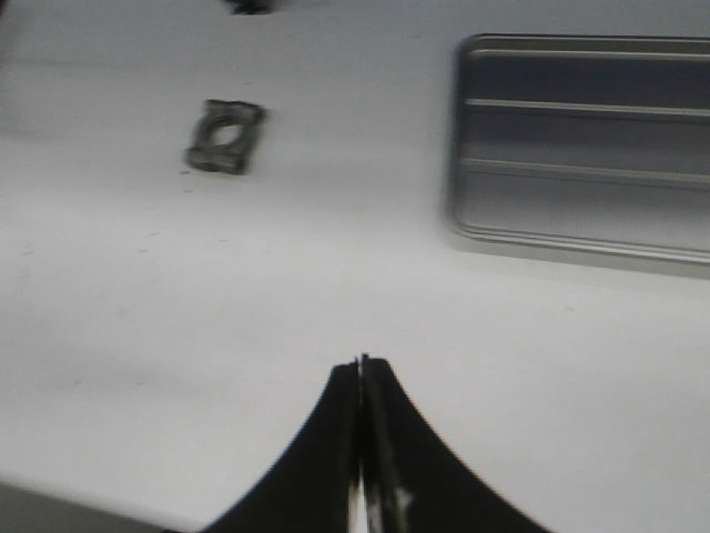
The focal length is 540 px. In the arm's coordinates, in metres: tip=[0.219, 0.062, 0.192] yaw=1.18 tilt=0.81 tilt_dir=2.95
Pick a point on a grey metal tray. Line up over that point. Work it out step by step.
Grey metal tray: at (582, 132)
Going straight down, the gripper lands at: (438, 462)
Offset right in the picture ≈ 0.102 m
Offset up in the picture ≈ 0.185 m
Picture right, in the arm's axes = (cos(yaw), sin(yaw)) = (cos(1.18), sin(1.18)) = (0.381, 0.925)
Picture up, in the arm's axes = (-sin(yaw), cos(yaw)) = (-0.925, 0.381)
Move = offset right * picture right + offset up * picture up = 0.102 * (0.381, 0.925) + 0.185 * (-0.925, 0.381) = (-0.132, 0.165) m
Goal = tip + move = (0.219, 0.062) + (-0.132, 0.165) = (0.087, 0.227) m
Distance to move = sqrt((-0.132)^2 + 0.165^2) = 0.211 m
Lined up before the move (within 0.02 m)? 0.211 >= 0.02, so no
